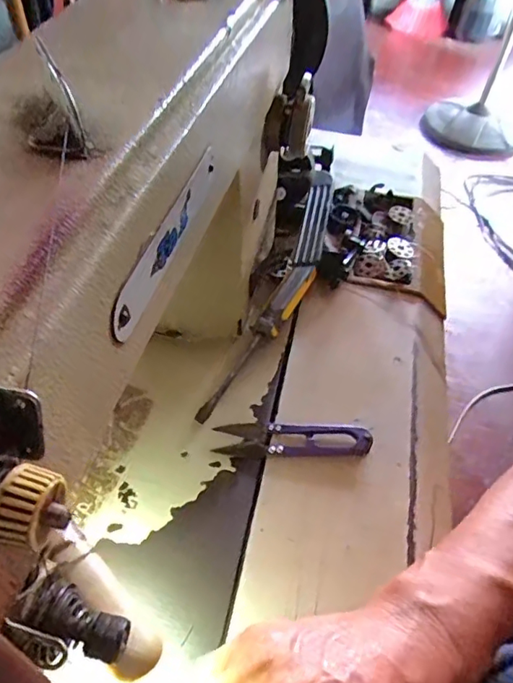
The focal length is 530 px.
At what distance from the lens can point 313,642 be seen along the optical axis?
227 millimetres

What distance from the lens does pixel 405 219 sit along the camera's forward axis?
511 millimetres

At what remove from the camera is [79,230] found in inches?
5.68

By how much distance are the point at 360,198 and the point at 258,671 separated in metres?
0.433

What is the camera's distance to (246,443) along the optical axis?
0.344 meters

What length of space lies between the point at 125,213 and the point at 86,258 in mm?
25

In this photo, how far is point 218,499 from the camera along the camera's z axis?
1.056 feet

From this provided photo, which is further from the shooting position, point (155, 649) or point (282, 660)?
point (282, 660)

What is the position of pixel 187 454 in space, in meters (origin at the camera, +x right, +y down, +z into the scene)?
(-0.044, 0.072, 0.340)

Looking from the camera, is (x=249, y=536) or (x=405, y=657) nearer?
(x=405, y=657)

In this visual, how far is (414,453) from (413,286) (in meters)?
0.163

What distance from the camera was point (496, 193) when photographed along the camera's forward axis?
2.008 meters

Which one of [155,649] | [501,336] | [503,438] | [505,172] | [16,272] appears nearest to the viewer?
[16,272]

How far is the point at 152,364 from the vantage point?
381 millimetres

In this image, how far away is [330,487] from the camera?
32.9 cm

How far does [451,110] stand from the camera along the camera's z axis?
2071mm

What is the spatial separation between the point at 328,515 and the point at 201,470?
0.268ft

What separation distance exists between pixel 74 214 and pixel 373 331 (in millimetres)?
314

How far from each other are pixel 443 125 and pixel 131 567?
7.244 feet

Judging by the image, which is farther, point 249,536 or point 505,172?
point 505,172

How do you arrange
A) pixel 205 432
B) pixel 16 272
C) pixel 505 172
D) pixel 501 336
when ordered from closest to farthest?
pixel 16 272 < pixel 205 432 < pixel 501 336 < pixel 505 172

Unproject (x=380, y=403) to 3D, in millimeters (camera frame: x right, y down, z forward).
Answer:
(87, 44, 375)

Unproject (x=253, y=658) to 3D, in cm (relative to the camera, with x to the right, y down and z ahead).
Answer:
(-0.1, 13.1, 22.1)
